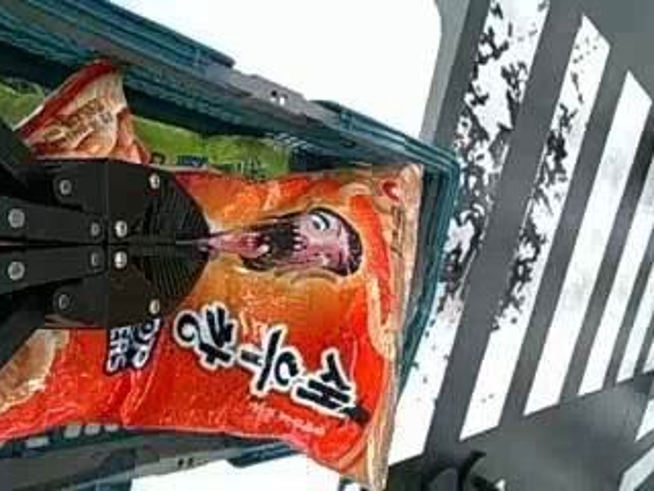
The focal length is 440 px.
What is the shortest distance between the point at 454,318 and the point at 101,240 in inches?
79.62

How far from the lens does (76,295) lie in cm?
15.9

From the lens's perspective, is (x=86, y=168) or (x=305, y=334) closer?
(x=86, y=168)

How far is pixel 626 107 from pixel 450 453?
7.787ft

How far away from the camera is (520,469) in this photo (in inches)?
118.21

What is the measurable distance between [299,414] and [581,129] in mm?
2696

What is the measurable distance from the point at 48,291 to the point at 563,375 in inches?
141.39

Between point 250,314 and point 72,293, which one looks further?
point 250,314

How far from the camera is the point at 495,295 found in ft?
7.306

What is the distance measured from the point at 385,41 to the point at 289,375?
384 mm

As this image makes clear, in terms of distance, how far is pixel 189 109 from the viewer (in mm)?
307

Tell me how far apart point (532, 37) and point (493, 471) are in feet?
7.972

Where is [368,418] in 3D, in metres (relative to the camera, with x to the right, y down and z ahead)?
(0.023, 0.095, 0.243)

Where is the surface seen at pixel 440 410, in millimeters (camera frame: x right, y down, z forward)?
(562, 813, 2160)

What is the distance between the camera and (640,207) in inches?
131.83

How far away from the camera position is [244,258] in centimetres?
23.7

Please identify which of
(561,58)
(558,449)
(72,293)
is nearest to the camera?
(72,293)

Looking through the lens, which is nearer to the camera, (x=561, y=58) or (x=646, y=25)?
(x=561, y=58)

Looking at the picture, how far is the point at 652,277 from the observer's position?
4.061 meters

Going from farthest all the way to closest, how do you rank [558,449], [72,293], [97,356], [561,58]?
[558,449] > [561,58] > [97,356] > [72,293]

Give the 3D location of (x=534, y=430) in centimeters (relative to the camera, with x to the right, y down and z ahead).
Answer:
(144.5, 129.0, 300.6)

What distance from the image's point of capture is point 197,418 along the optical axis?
0.789 feet

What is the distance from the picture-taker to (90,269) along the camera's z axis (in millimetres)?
161
